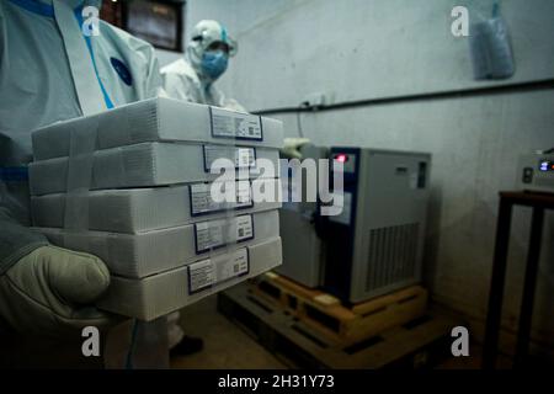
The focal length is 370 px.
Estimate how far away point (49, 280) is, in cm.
71.7
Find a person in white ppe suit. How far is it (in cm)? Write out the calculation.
Location: (198, 91)
Edges: (179, 352), (206, 20)
Apparent size = √((206 − 179)² + (352 − 20)²) = 333 px
True size ≈ 180.3 cm
Depth = focal length × true size ÷ apparent size = 370 × 180.3 ÷ 333 = 200.3 cm
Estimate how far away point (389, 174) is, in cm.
168.5
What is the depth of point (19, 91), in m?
0.831
